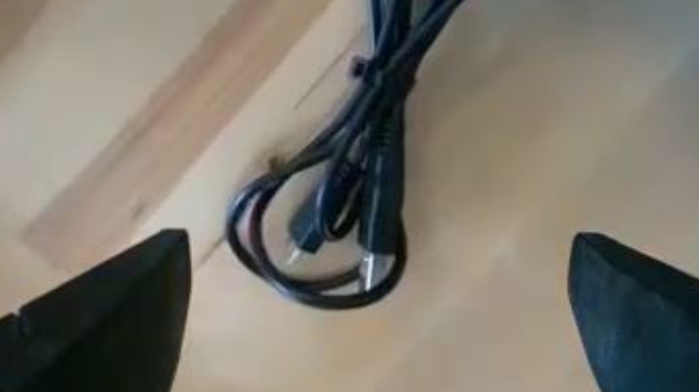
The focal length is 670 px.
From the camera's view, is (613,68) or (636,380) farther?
(613,68)

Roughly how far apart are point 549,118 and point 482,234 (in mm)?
41

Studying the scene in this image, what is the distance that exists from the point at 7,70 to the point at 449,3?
0.404ft

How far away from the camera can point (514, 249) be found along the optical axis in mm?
208

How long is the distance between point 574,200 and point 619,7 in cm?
5.8

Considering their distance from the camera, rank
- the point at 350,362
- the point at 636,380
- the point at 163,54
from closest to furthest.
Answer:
the point at 636,380 < the point at 163,54 < the point at 350,362

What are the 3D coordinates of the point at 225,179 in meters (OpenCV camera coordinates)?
(-0.037, -0.005, 0.195)

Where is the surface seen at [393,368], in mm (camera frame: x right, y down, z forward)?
(14, 55, 216)

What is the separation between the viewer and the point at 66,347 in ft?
0.222

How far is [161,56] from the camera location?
0.184m

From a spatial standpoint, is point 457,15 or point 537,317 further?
point 537,317

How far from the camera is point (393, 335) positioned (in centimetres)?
21.3

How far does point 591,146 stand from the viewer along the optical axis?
201 mm

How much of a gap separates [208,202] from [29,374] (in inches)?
5.33

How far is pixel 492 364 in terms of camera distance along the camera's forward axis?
0.218 m

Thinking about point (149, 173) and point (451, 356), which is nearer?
point (149, 173)

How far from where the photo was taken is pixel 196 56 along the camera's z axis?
0.185 meters

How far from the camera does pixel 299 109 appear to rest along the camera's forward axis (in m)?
0.190

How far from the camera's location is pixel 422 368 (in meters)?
0.217

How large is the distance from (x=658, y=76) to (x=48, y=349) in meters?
0.185

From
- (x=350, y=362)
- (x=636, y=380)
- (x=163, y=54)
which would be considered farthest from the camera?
(x=350, y=362)

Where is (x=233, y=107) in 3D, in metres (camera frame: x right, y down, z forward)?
(-0.033, -0.025, 0.189)
